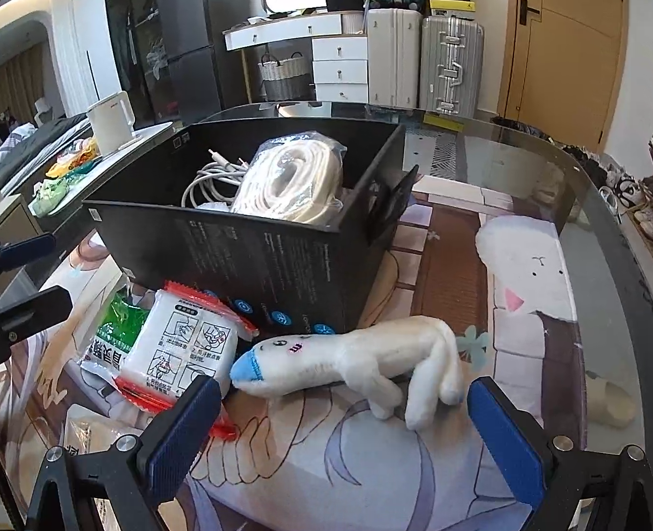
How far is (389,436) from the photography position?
110 mm

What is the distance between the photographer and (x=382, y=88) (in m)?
1.570

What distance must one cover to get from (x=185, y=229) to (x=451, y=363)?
11.9 centimetres

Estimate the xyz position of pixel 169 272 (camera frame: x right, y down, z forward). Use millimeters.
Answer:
(-87, 2, 150)

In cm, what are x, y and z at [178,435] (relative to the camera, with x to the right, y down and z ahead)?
(-4.4, 4.7, 6.9)

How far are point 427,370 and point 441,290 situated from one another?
0.075m

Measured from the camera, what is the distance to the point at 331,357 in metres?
0.109

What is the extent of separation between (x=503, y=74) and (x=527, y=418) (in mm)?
2340

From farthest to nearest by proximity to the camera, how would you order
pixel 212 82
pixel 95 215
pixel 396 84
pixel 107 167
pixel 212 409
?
1. pixel 212 82
2. pixel 396 84
3. pixel 107 167
4. pixel 95 215
5. pixel 212 409

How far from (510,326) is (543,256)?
0.269ft

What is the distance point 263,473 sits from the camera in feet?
0.332

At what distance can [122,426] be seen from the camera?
0.115 m

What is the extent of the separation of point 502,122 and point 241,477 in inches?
50.78

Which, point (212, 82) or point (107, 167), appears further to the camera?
point (212, 82)

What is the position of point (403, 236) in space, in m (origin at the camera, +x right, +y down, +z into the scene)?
(0.052, -0.020, 0.202)

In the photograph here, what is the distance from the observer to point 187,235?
11.9cm

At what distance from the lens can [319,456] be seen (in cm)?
10.6

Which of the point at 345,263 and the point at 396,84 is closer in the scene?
the point at 345,263

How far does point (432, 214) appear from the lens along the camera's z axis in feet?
0.724

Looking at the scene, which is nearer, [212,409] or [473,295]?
[212,409]

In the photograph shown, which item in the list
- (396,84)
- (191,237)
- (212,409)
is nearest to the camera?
(212,409)

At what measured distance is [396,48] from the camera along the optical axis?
135.4cm

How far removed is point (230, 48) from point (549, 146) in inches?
83.16
